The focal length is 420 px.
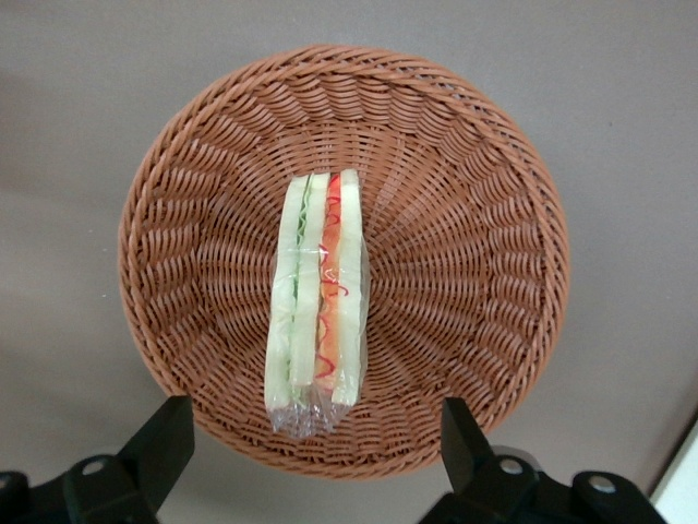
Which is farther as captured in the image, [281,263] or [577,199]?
[577,199]

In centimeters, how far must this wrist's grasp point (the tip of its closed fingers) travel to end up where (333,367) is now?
5.3

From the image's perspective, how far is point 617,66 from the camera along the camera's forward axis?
0.286 m

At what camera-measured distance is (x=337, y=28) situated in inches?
11.26

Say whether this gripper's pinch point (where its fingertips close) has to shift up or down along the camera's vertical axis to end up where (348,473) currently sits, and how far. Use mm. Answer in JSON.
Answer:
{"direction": "down", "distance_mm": 99}

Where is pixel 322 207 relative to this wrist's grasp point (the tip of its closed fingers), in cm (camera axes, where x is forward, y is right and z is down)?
(8.8, -0.5, -8.8)

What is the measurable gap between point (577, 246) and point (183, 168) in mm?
287

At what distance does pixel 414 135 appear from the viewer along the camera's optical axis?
0.963 feet

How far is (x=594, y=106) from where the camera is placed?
293 mm

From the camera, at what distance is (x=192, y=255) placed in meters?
0.315

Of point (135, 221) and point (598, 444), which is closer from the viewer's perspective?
point (135, 221)

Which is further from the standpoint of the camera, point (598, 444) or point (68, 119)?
point (598, 444)

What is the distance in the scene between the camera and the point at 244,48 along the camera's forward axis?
0.955 feet

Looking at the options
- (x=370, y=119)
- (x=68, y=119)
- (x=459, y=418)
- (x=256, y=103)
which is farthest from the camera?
(x=68, y=119)

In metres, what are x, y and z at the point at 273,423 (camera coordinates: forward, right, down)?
(0.213, -0.040, 0.078)

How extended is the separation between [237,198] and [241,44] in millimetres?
105

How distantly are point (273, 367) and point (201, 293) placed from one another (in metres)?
0.138

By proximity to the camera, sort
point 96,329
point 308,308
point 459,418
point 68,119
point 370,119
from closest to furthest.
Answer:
point 459,418, point 308,308, point 370,119, point 68,119, point 96,329

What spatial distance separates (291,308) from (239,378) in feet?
0.448

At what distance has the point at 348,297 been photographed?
0.229 metres

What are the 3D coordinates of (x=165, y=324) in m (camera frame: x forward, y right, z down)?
(0.302, -0.134, 0.041)

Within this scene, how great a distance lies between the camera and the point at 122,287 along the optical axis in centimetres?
28.3

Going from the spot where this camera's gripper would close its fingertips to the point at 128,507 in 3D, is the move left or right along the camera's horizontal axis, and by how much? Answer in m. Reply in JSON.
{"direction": "left", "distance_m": 0.033}

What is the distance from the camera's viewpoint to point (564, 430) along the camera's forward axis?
14.16 inches

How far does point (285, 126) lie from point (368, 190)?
2.83 inches

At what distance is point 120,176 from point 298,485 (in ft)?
0.991

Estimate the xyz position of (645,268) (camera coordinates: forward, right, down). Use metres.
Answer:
(0.321, 0.224, 0.000)
